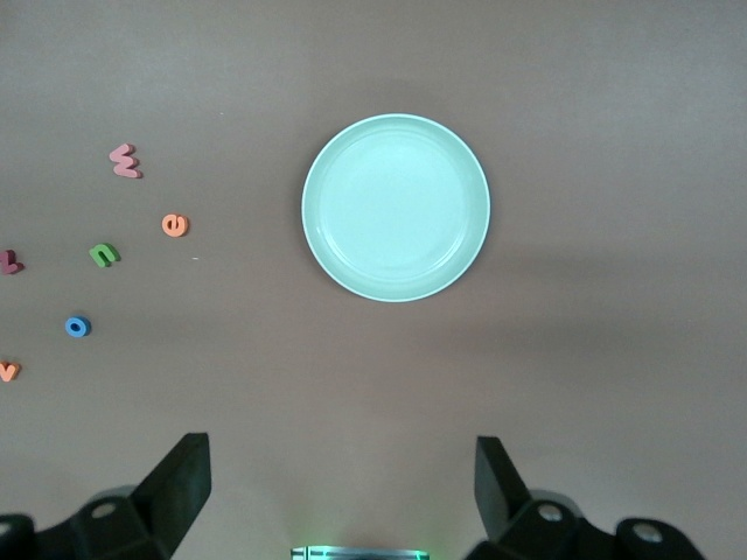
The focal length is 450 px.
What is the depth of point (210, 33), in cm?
45.2
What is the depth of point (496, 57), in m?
0.455
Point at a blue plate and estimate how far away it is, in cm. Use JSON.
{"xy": [395, 207], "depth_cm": 49.3}
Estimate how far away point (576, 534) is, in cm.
9.8
